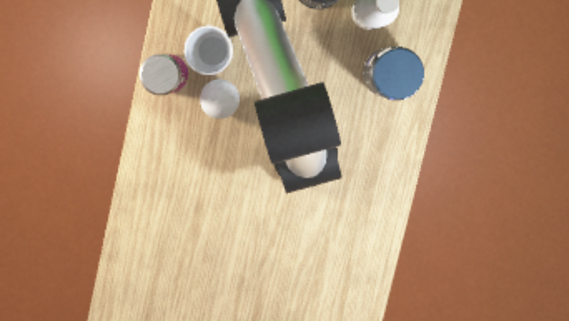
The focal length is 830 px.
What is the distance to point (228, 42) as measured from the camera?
1327 mm

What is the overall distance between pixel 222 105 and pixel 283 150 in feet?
1.127

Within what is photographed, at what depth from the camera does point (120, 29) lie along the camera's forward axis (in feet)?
7.168

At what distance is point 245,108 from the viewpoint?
1.423m

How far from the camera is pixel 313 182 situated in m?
1.301

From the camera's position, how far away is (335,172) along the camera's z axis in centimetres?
129.2

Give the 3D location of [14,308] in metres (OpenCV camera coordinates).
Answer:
(-0.753, 0.411, 2.272)

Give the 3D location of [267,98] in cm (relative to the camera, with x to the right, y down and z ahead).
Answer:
(-2.3, -7.9, 105.8)

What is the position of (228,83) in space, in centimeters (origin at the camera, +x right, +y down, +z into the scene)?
(-9.3, -12.7, 137.1)

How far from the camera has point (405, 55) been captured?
1285 millimetres

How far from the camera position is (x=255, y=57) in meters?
1.130

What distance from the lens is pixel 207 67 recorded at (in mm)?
1380

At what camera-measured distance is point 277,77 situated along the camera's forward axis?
1.085m
